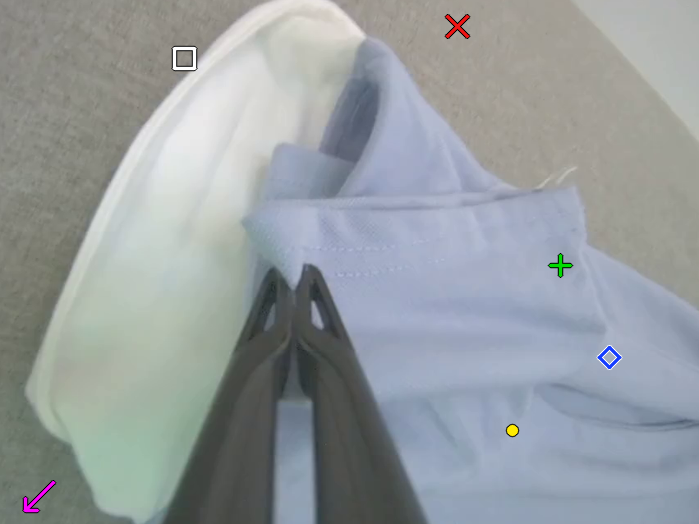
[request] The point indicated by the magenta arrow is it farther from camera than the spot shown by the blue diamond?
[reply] no
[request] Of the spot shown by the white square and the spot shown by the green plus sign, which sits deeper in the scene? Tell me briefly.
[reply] That would be the spot shown by the green plus sign.
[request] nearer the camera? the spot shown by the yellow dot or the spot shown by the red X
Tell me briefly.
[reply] The spot shown by the yellow dot, it seems.
